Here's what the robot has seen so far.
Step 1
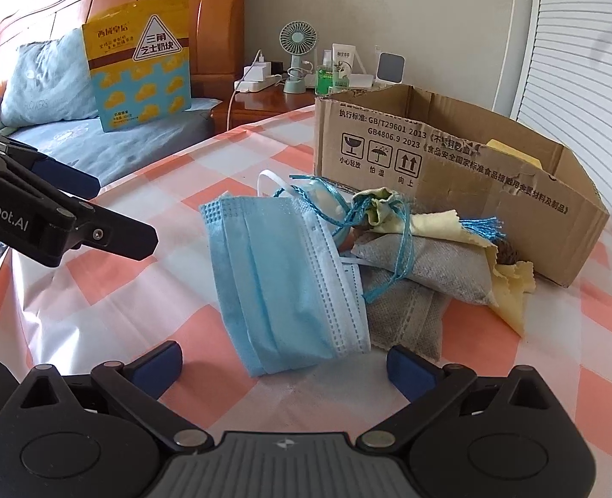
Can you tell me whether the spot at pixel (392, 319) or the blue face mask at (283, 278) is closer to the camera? blue face mask at (283, 278)
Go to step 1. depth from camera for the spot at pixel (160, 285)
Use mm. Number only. 181
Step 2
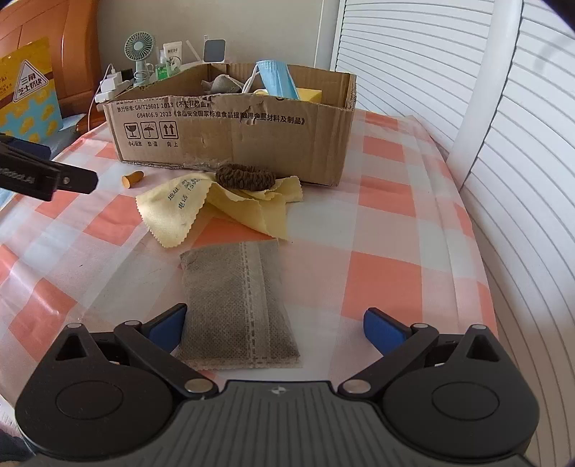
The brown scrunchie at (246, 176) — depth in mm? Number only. 200
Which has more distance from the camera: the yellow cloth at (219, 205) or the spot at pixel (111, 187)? spot at pixel (111, 187)
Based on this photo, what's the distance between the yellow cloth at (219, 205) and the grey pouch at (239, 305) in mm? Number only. 91
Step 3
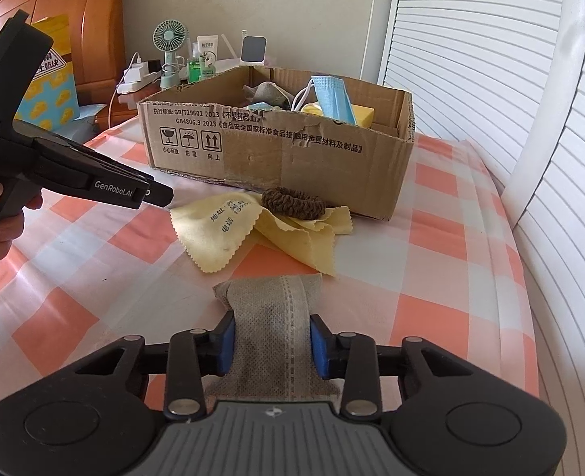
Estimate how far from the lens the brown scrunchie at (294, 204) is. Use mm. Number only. 217
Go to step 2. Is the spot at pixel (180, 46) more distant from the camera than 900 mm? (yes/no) No
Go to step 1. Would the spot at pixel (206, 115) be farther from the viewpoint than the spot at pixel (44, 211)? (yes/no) Yes
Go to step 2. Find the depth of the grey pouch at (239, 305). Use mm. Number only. 138
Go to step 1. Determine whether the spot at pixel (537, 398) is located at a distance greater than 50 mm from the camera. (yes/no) Yes
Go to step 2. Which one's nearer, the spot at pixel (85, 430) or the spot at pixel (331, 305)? spot at pixel (85, 430)
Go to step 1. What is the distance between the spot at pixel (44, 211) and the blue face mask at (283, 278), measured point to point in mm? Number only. 97
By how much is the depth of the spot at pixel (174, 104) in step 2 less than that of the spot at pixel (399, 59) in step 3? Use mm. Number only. 550
